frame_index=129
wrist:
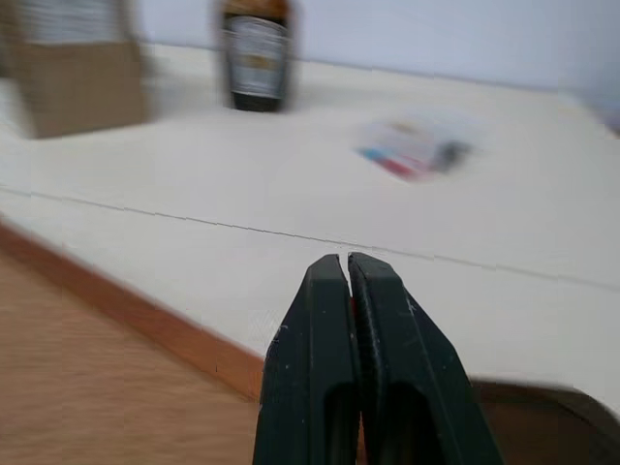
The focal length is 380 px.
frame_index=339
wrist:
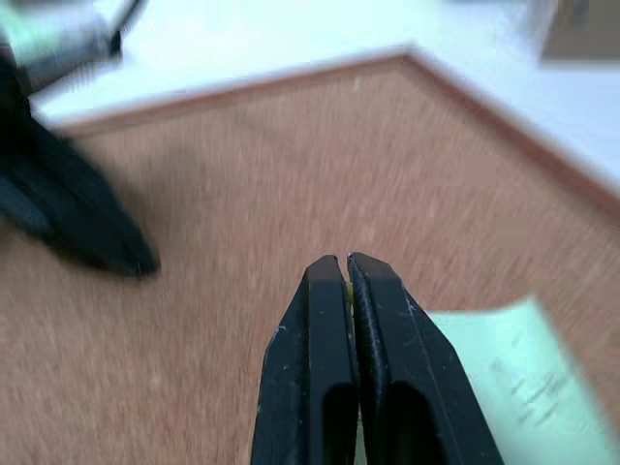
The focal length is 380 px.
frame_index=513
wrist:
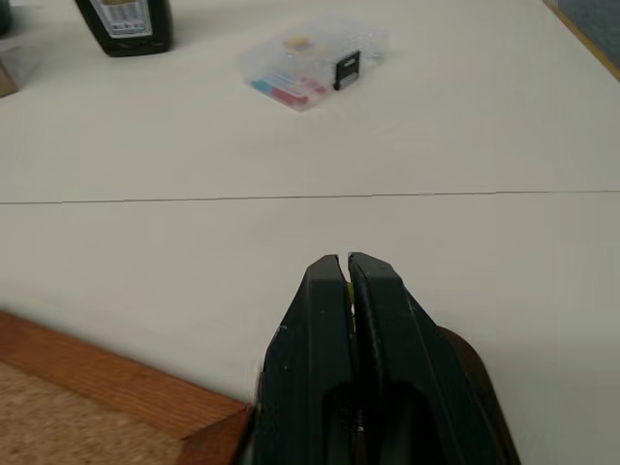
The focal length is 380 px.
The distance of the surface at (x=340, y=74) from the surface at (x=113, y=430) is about 27.0 cm.
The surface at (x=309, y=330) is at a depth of 6.5 cm.
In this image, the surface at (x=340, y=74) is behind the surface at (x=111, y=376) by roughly 14.2 cm.
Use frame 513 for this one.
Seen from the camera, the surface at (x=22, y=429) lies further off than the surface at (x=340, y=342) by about 8.0 cm.
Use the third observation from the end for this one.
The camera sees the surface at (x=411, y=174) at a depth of 32.5 cm.
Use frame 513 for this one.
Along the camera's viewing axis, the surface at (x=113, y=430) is 14.1 cm out.
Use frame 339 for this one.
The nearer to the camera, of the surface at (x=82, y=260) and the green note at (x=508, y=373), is the green note at (x=508, y=373).
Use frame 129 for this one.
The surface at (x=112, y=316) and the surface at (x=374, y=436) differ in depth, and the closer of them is the surface at (x=374, y=436).
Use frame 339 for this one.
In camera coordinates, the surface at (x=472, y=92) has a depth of 21.4 cm.
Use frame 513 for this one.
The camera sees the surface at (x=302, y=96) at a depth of 29.8 cm.
